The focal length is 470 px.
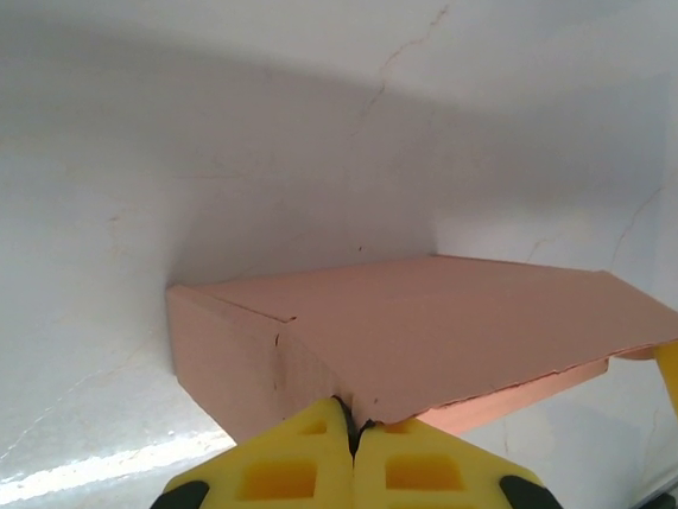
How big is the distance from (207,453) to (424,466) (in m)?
0.163

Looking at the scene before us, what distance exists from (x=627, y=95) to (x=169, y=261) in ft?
1.235

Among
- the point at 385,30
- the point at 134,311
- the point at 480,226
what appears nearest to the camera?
the point at 134,311

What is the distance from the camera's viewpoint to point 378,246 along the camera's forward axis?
0.247m

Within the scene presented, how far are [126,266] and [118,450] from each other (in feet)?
0.243

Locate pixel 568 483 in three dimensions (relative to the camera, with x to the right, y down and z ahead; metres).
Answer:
(0.190, 0.190, 0.379)

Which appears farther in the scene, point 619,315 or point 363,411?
point 619,315

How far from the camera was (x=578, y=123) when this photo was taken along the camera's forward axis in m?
0.336

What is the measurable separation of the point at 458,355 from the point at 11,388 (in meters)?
0.155

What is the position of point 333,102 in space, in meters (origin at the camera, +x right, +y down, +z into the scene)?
(-0.003, -0.073, 0.224)

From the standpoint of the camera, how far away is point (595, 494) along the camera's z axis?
0.407 meters

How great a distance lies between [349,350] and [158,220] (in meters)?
0.114

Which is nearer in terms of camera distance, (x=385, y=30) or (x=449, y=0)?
(x=385, y=30)

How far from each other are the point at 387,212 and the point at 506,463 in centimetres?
18.9

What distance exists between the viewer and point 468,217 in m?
0.282

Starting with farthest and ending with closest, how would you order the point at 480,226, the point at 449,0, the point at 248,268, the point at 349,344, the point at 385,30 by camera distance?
the point at 480,226
the point at 449,0
the point at 385,30
the point at 248,268
the point at 349,344

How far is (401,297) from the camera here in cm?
14.6

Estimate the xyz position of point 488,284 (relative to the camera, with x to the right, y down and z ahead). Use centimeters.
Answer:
(5.6, 1.1, 17.3)

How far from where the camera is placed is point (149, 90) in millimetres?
179

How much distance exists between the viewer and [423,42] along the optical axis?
250 mm

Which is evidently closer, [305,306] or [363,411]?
[363,411]

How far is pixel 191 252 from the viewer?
0.637ft

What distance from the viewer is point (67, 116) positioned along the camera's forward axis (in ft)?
0.544
